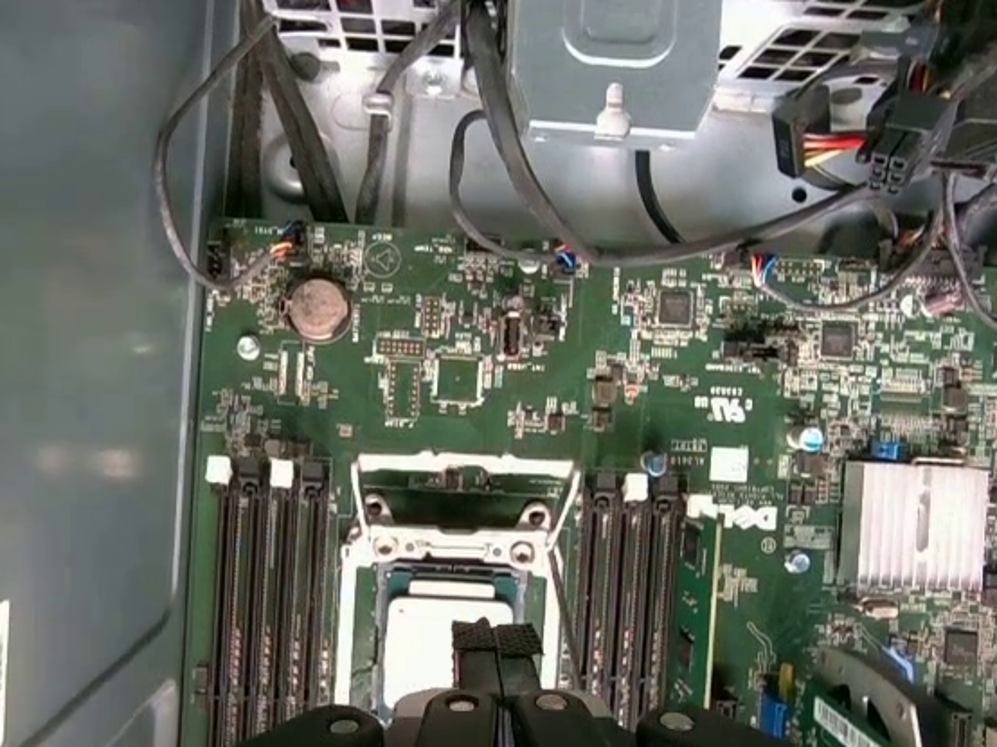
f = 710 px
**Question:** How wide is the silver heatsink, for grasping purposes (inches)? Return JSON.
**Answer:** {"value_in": 1.8}

